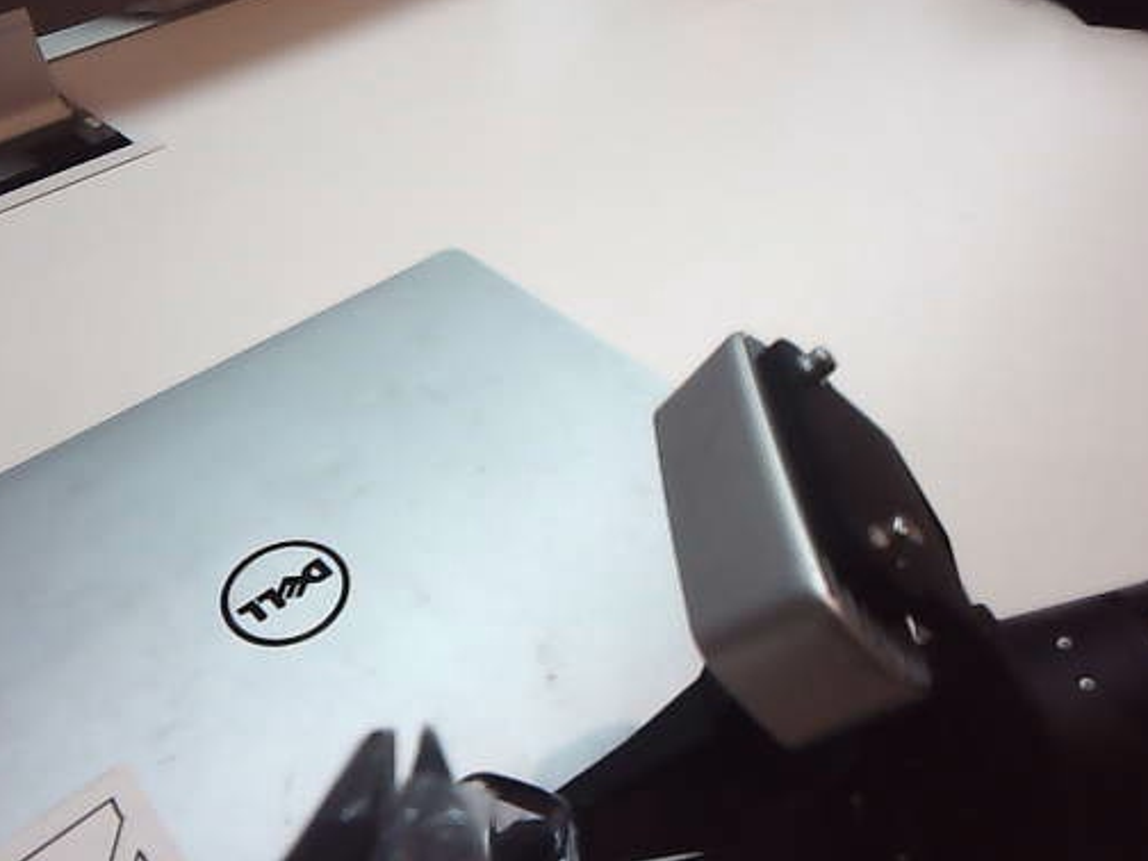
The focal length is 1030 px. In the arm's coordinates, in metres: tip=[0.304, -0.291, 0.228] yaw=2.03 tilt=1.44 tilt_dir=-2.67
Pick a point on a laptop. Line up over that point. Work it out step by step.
Laptop: at (324, 493)
Going straight down, the gripper lands: below the image
Error right in the image ≈ -0.066 m
Error up in the image ≈ 0.205 m
Image right, in the arm's axes = (cos(yaw), sin(yaw)) = (cos(2.03), sin(2.03)) = (-0.443, 0.896)
Image up, in the arm's axes = (-sin(yaw), cos(yaw)) = (-0.896, -0.443)
Move = error right * image right + error up * image up = -0.066 * (-0.443, 0.896) + 0.205 * (-0.896, -0.443) = (-0.154, -0.150) m
Goal = tip + move = (0.304, -0.291) + (-0.154, -0.150) = (0.150, -0.441) m
Length of the move = sqrt((-0.154)^2 + (-0.150)^2) = 0.215 m
Lined up before moving (within 0.02 m)? 0.215 >= 0.02, so no
